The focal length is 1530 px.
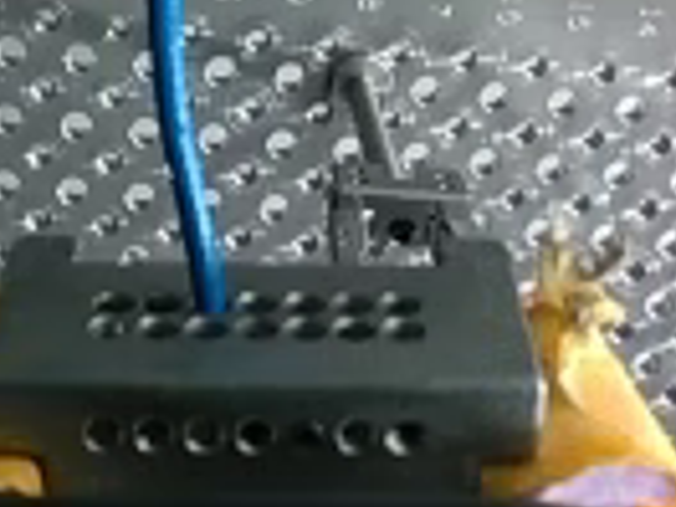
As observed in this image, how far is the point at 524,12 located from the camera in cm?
43.8

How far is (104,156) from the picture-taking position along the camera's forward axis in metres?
0.447

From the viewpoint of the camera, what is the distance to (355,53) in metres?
0.438

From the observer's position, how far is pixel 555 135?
452 millimetres

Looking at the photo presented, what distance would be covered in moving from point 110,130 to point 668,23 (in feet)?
0.534

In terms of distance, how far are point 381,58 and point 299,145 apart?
0.035 metres

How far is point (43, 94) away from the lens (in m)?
0.437

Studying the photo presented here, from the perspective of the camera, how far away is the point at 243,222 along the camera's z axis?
0.456m

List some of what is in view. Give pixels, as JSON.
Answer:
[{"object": "grey connector", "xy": [248, 361]}]

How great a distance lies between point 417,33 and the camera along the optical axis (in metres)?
0.438

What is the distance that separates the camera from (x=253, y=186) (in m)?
0.452

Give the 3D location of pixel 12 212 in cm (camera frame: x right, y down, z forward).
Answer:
(-9.6, -1.2, 44.9)

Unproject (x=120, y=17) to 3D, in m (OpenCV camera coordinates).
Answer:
(-0.062, -0.067, 0.430)
